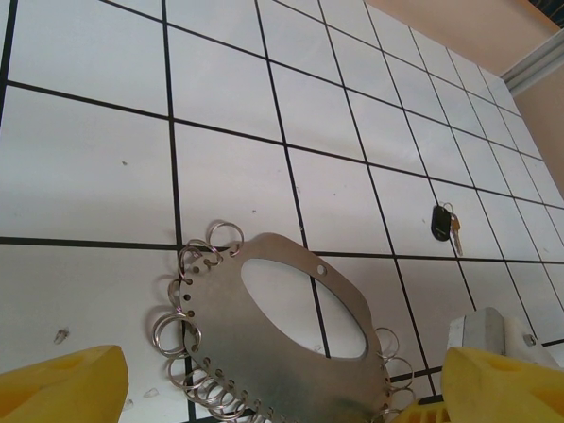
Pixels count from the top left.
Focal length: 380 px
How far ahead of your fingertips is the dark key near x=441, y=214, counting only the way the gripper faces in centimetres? 30.4
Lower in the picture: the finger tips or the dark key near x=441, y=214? the finger tips
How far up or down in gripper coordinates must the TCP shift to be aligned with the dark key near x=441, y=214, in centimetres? 9.5 down
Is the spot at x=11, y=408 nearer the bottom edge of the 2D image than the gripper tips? yes
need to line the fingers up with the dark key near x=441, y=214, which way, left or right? right
